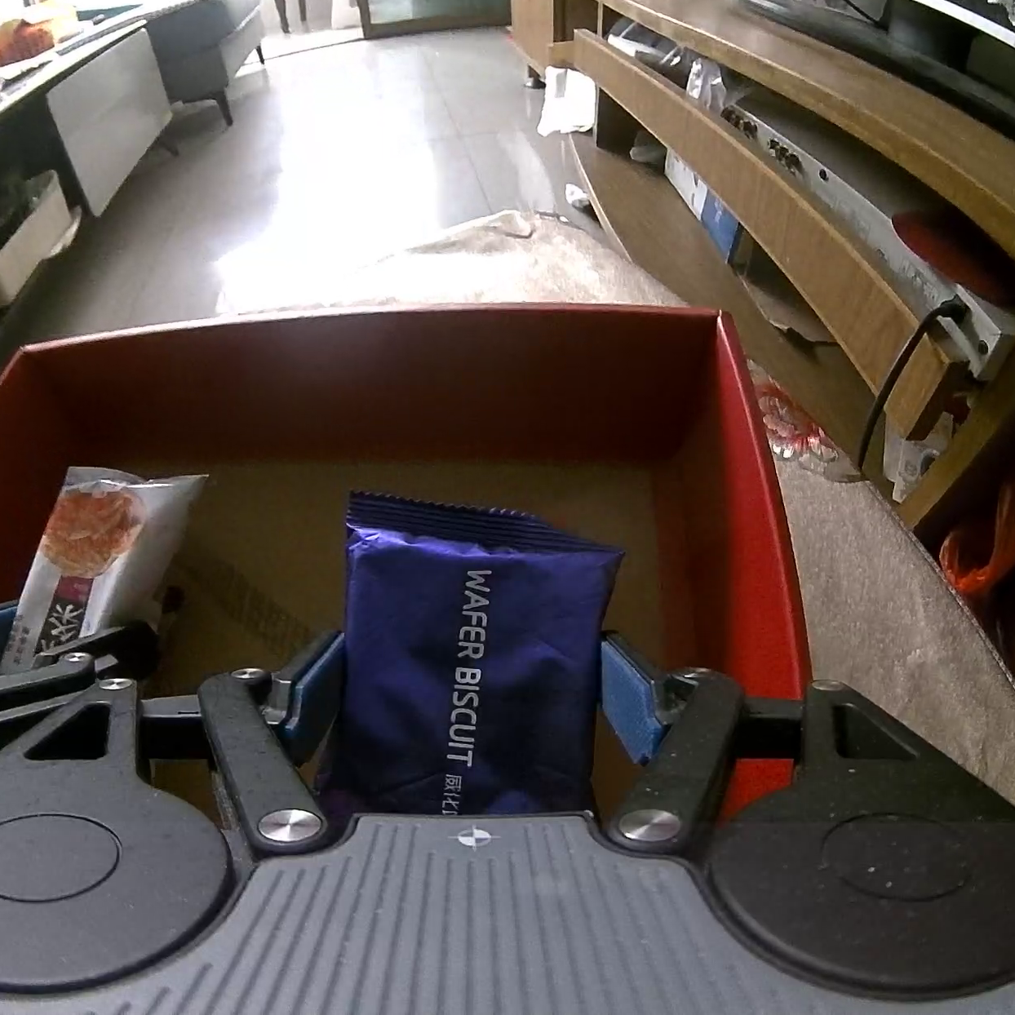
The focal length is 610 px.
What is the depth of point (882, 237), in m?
0.262
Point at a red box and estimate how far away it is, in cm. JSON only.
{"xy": [618, 423], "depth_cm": 20.6}
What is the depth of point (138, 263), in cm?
87.9
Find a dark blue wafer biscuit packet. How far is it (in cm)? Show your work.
Pixel: (472, 630)
Endpoints: (346, 653), (598, 679)
Span in pixels = √((598 - 346)² + (679 - 653)²) = 253 px
True span ≈ 5.4 cm
Depth = focal length × true span / span in pixels = 610 × 5.4 / 253 = 13.0 cm
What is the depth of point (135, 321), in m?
0.775
